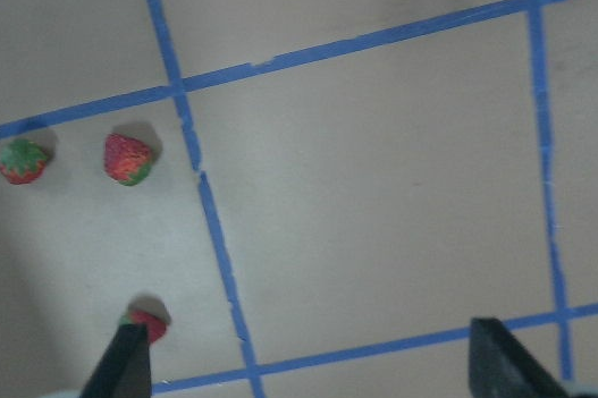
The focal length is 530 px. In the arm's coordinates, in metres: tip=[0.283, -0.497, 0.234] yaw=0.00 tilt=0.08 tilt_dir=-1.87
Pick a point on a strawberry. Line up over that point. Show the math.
Strawberry: at (129, 158)
Going straight down, the gripper lands at: (292, 166)
Gap right in the picture ≈ -0.110 m
Gap up in the picture ≈ 0.014 m
Picture right, in the arm's axes = (cos(yaw), sin(yaw)) = (cos(0.00), sin(0.00)) = (1.000, 0.000)
Picture up, in the arm's axes = (-sin(yaw), cos(yaw)) = (0.000, 1.000)
Move = gap right × picture right + gap up × picture up = -0.110 × (1.000, 0.000) + 0.014 × (0.000, 1.000) = (-0.110, 0.014) m
Goal = tip + move = (0.283, -0.497) + (-0.110, 0.014) = (0.173, -0.483) m
Distance to move = √((-0.110)² + 0.014²) = 0.111 m
Lined up before the move (within 0.02 m)? 0.111 ≥ 0.02, so no
